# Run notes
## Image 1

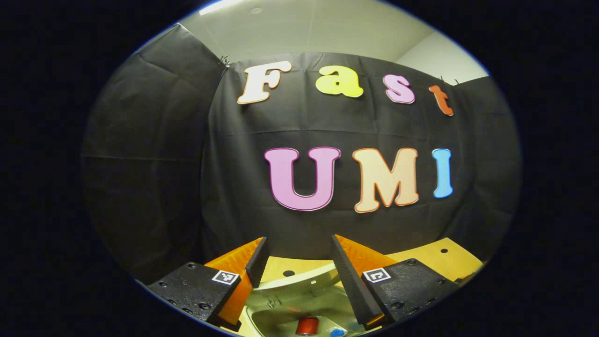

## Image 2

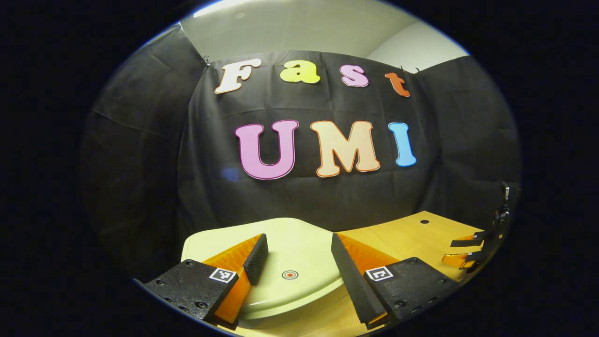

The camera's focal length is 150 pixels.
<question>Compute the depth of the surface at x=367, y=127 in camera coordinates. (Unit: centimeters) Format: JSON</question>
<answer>{"result_cm": 67.7}</answer>
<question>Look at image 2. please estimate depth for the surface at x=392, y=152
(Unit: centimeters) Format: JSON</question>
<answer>{"result_cm": 68.0}</answer>
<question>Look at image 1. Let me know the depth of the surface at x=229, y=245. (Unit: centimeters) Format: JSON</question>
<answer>{"result_cm": 63.6}</answer>
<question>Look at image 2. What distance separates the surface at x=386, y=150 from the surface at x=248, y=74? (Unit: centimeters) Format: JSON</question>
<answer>{"result_cm": 90.4}</answer>
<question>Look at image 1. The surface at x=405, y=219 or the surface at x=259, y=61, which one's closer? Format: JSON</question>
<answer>{"result": "surface at x=405, y=219"}</answer>
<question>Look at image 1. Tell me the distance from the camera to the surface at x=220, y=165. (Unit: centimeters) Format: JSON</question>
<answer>{"result_cm": 62.8}</answer>
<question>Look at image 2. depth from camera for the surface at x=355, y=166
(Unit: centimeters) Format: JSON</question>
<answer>{"result_cm": 66.7}</answer>
